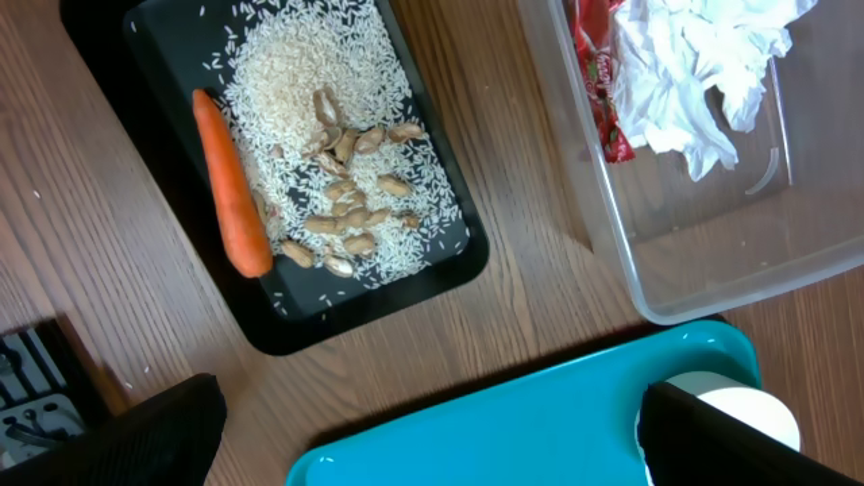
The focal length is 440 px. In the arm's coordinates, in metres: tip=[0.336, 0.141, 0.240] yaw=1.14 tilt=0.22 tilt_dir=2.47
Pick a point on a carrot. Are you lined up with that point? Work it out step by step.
Carrot: at (245, 240)
Where the gripper would land: (416, 212)
Gap right in the image ≈ -0.121 m
Gap up in the image ≈ -0.017 m
Image right, in the arm's axes = (cos(yaw), sin(yaw)) = (cos(1.14), sin(1.14)) = (0.418, 0.909)
Image up, in the arm's axes = (-sin(yaw), cos(yaw)) = (-0.909, 0.418)
Move = gap right × image right + gap up × image up = -0.121 × (0.418, 0.909) + (-0.017) × (-0.909, 0.418) = (-0.035, -0.117) m
Goal = tip + move = (0.336, 0.141) + (-0.035, -0.117) = (0.301, 0.024) m
Length of the move = √((-0.035)² + (-0.117)²) = 0.122 m
Lined up (within 0.02 m)? 0.122 ≥ 0.02, so no
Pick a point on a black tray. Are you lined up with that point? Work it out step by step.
Black tray: at (149, 92)
Where the gripper would land: (416, 212)
Gap right in the image ≈ -0.184 m
Gap up in the image ≈ 0.085 m
Image right, in the arm's axes = (cos(yaw), sin(yaw)) = (cos(1.14), sin(1.14)) = (0.418, 0.909)
Image up, in the arm's axes = (-sin(yaw), cos(yaw)) = (-0.909, 0.418)
Move = gap right × image right + gap up × image up = -0.184 × (0.418, 0.909) + 0.085 × (-0.909, 0.418) = (-0.154, -0.132) m
Goal = tip + move = (0.336, 0.141) + (-0.154, -0.132) = (0.182, 0.009) m
Length of the move = √((-0.154)² + (-0.132)²) = 0.203 m
Lined up (within 0.02 m)? 0.203 ≥ 0.02, so no
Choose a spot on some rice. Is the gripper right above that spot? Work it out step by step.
Rice: at (319, 47)
Where the gripper would land: (416, 212)
Gap right in the image ≈ -0.066 m
Gap up in the image ≈ 0.114 m
Image right, in the arm's axes = (cos(yaw), sin(yaw)) = (cos(1.14), sin(1.14)) = (0.418, 0.909)
Image up, in the arm's axes = (-sin(yaw), cos(yaw)) = (-0.909, 0.418)
Move = gap right × image right + gap up × image up = -0.066 × (0.418, 0.909) + 0.114 × (-0.909, 0.418) = (-0.131, -0.012) m
Goal = tip + move = (0.336, 0.141) + (-0.131, -0.012) = (0.205, 0.129) m
Length of the move = √((-0.131)² + (-0.012)²) = 0.132 m
Lined up (within 0.02 m)? 0.132 ≥ 0.02, so no
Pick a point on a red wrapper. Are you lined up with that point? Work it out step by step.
Red wrapper: at (591, 19)
Where the gripper would land: (416, 212)
Gap right in the image ≈ 0.110 m
Gap up in the image ≈ 0.127 m
Image right, in the arm's axes = (cos(yaw), sin(yaw)) = (cos(1.14), sin(1.14)) = (0.418, 0.909)
Image up, in the arm's axes = (-sin(yaw), cos(yaw)) = (-0.909, 0.418)
Move = gap right × image right + gap up × image up = 0.110 × (0.418, 0.909) + 0.127 × (-0.909, 0.418) = (-0.069, 0.153) m
Goal = tip + move = (0.336, 0.141) + (-0.069, 0.153) = (0.267, 0.294) m
Length of the move = √((-0.069)² + 0.153²) = 0.168 m
Lined up (within 0.02 m)? 0.168 ≥ 0.02, so no
